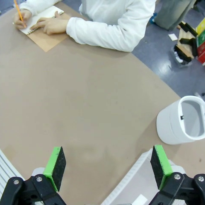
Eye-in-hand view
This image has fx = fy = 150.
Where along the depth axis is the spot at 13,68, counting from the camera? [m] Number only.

0.505

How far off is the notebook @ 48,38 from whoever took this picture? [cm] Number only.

56.8

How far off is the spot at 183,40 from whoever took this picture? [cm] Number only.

186.7

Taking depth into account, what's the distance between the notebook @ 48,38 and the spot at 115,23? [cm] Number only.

28.9

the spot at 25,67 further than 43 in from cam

nope

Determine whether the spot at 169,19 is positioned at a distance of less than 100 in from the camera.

yep

